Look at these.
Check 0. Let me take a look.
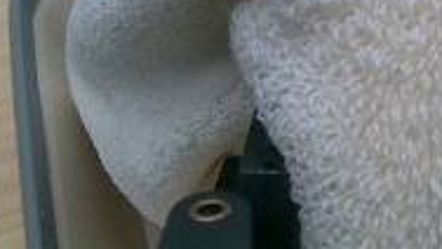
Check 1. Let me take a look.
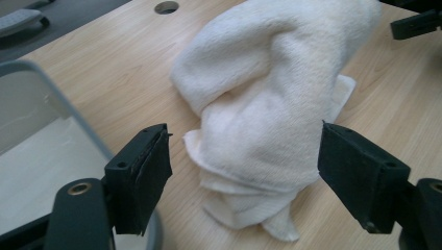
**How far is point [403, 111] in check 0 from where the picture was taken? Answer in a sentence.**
I'd say 7.0 cm.

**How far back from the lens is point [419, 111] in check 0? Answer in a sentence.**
That's 6.9 cm.

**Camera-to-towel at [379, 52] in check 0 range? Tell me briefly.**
Roughly 7.2 cm.

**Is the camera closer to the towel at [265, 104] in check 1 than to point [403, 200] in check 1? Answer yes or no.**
no

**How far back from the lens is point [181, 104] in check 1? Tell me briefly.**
Approximately 30.4 cm.

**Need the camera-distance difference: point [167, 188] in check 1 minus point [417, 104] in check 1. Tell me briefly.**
Roughly -3.7 cm.

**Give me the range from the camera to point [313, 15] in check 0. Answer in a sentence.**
It's about 7.7 cm away.

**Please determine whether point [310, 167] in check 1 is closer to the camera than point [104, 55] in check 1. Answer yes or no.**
yes

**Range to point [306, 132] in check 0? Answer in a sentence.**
That's 7.8 cm.

